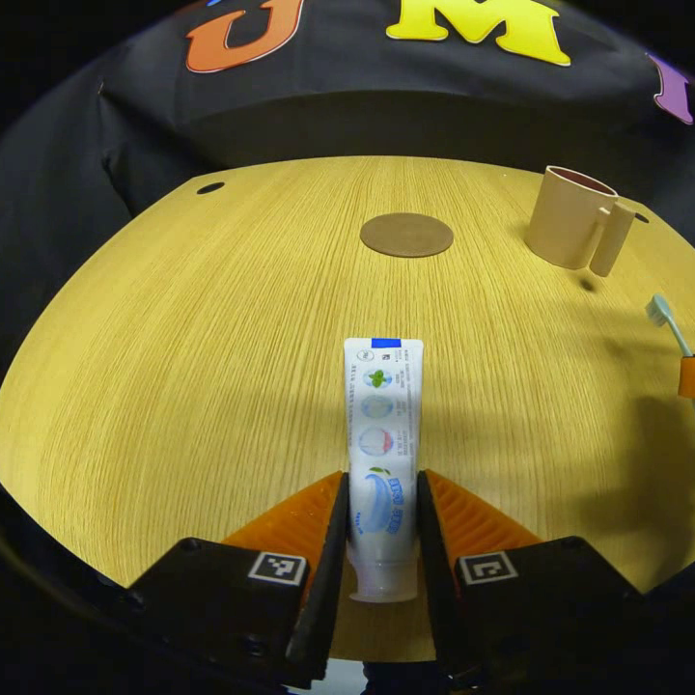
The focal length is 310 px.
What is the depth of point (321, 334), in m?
0.198
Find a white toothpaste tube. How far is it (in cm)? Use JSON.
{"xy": [379, 358], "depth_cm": 12.9}
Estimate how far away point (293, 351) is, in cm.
19.0
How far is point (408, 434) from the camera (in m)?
0.124
